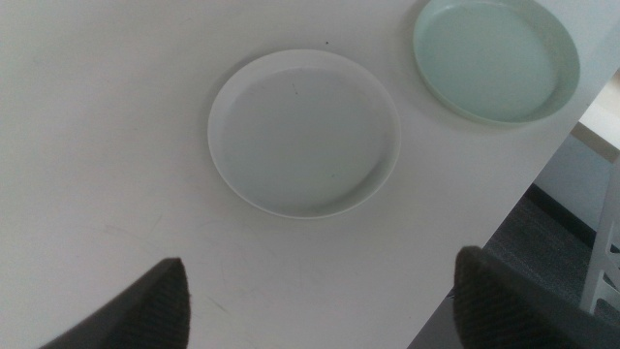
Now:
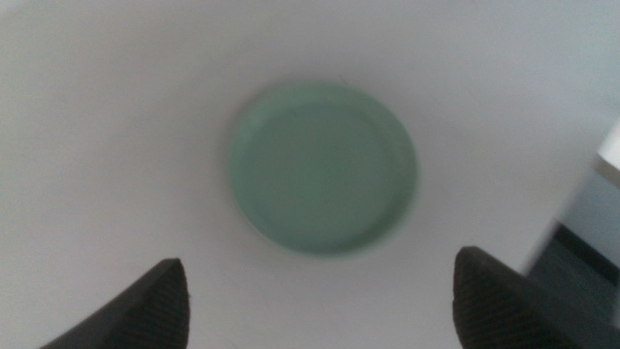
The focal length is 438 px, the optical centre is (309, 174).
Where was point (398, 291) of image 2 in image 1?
[377, 250]
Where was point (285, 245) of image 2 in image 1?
[266, 207]
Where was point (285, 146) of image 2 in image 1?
[265, 109]
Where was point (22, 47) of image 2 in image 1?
out of view
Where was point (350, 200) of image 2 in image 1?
[330, 162]
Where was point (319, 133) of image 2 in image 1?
[300, 95]
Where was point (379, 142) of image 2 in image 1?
[360, 105]
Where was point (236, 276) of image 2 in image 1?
[217, 238]
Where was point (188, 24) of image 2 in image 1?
out of view
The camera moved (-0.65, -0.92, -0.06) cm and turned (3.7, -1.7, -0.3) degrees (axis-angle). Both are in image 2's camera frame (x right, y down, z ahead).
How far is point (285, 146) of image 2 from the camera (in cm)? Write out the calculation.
Same point in image 1: (265, 109)
Lens distortion: small
With the camera's turn undone = (265, 109) rotated by (-3.7, 1.7, 0.3) degrees = (279, 138)
Disparity in y = 138 − 146 = -8 px, too small to triangulate
Estimated depth ≈ 47.3 cm
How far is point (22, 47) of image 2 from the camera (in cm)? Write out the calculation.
Same point in image 1: out of view, so can't triangulate
Estimated depth ≈ 53.8 cm
